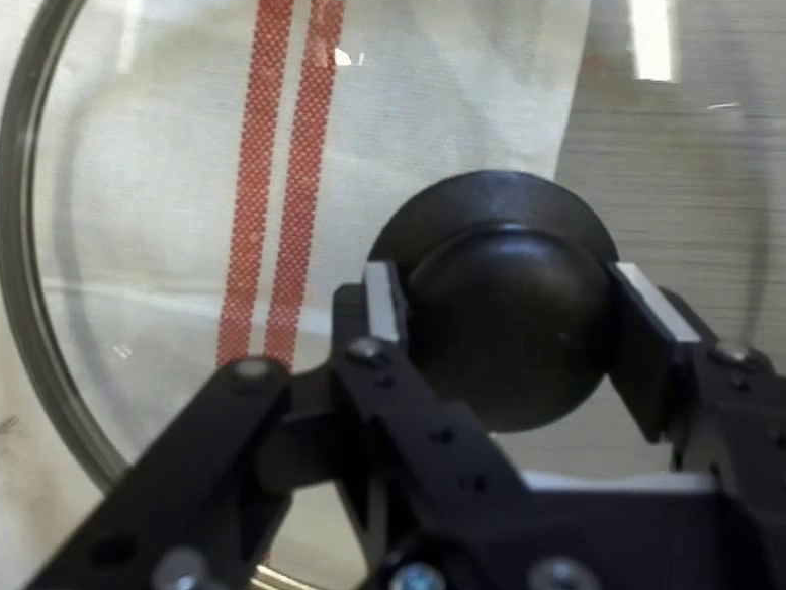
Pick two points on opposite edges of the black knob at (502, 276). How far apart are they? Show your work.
Actual size ≈ 5.6 cm
Edge pixels: (462, 174), (559, 418)
Size in the image = √((559 - 462)² + (418 - 174)²) = 263 px
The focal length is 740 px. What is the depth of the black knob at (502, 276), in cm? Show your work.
Distance from the camera = focal length × actual size / size in the image = 740 × 5.6 / 263 = 15.8 cm
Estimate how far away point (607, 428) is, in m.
0.246
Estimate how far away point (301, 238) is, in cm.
22.6
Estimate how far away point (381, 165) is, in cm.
22.1
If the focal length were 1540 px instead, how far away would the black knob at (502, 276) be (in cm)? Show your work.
Distance from the camera = focal length × actual size / size in the image = 1540 × 5.6 / 263 = 32.8 cm
